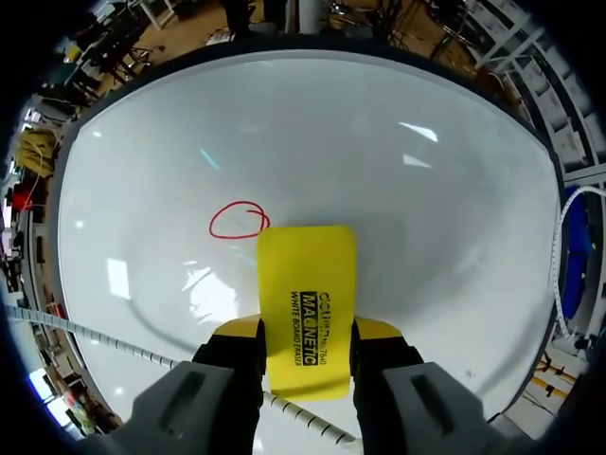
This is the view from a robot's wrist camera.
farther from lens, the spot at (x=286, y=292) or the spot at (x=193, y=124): the spot at (x=193, y=124)
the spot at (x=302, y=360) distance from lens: 86 mm
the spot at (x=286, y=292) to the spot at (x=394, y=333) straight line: 53 mm
